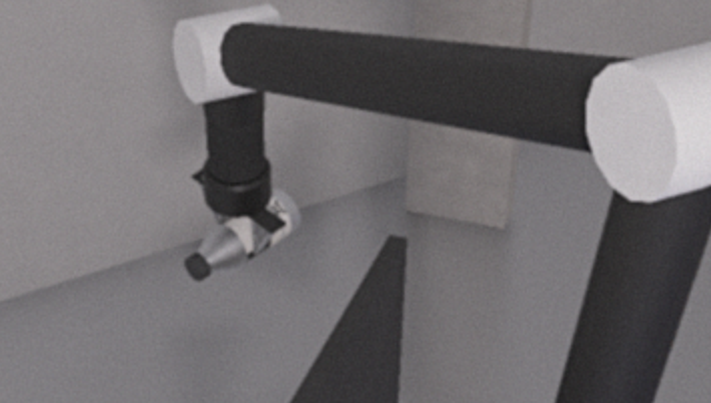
Question: Report the depth value at the bottle seen at (x=239, y=241). Measure in cm.
Answer: approximately 158 centimetres

Question: Report the depth value at point (x=655, y=81). Measure in cm.
Answer: approximately 85 centimetres

Question: Report the depth value at point (x=503, y=121). Measure in cm.
Answer: approximately 101 centimetres

Question: Report the depth value at point (x=589, y=131). Measure in cm.
Answer: approximately 91 centimetres

Question: Report the depth value at point (x=179, y=29). Measure in cm.
Answer: approximately 143 centimetres

Question: Report the depth value at point (x=217, y=45). Measure in cm.
Answer: approximately 140 centimetres

Question: Is point (x=225, y=169) nearer to the point the photo was taken from than point (x=699, y=61)?
Answer: no

